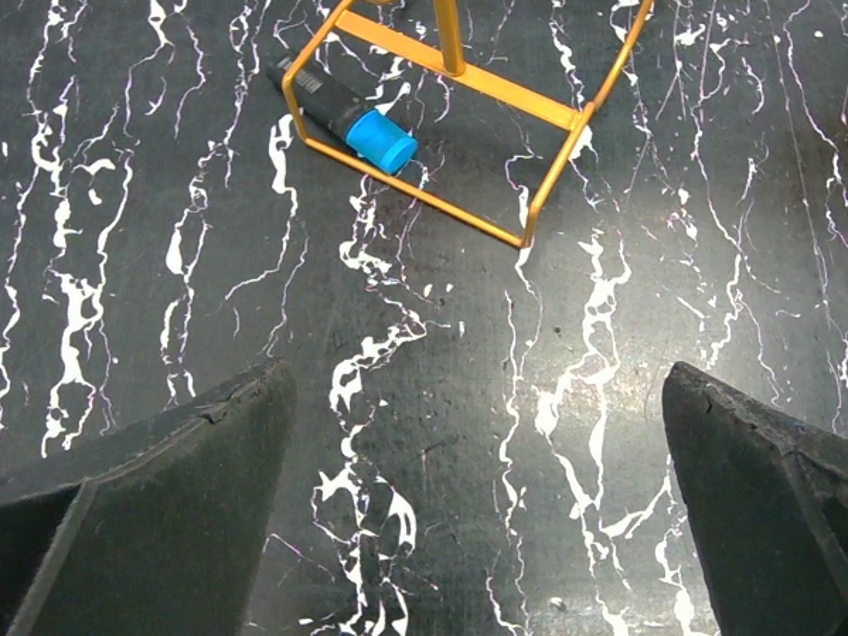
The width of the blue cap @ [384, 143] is 0.026 m.
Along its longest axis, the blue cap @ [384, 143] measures 0.036 m.
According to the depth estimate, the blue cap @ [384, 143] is 0.344 m from the camera.
